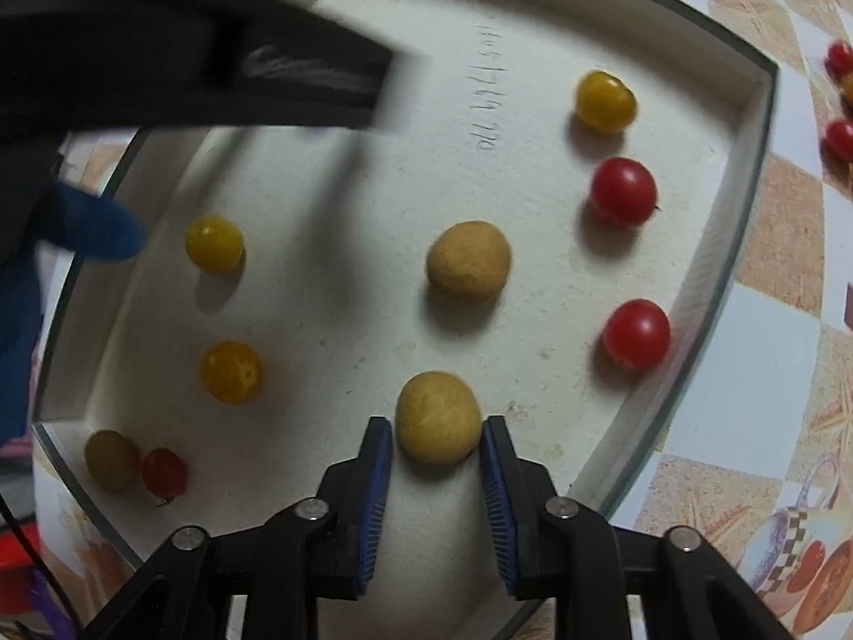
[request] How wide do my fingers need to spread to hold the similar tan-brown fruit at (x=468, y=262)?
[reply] 2.4 cm wide.
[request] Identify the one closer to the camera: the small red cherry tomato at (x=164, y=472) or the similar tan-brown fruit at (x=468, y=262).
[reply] The similar tan-brown fruit is closest.
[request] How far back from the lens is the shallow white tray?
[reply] Its depth is about 13.8 cm.
